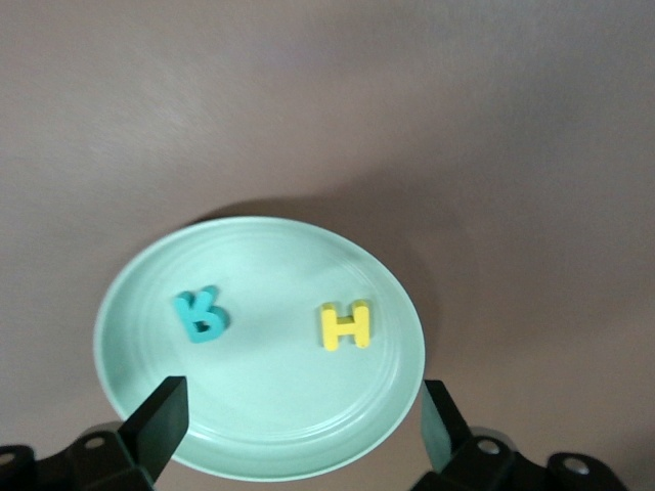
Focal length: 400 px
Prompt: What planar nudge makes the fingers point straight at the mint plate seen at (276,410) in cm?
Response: Left by 2.9 centimeters, then down by 6.4 centimeters

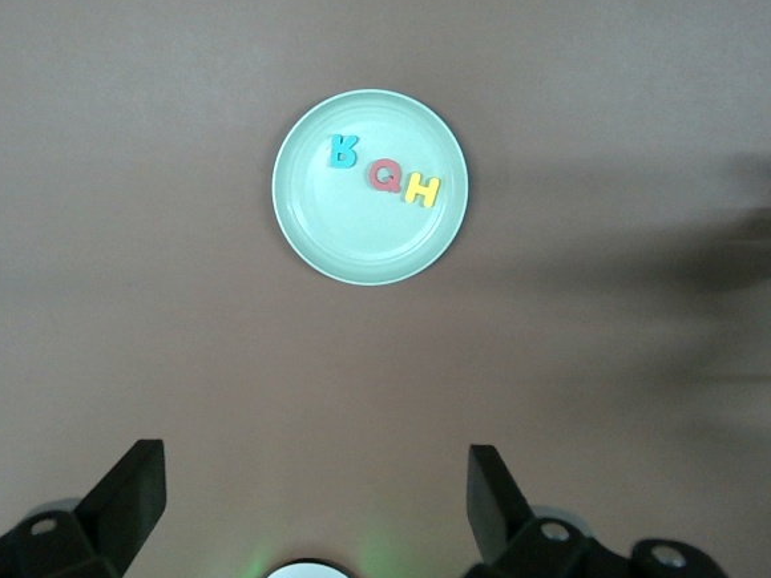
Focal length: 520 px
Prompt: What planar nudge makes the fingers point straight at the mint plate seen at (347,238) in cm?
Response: Right by 0.7 centimeters, then up by 6.7 centimeters

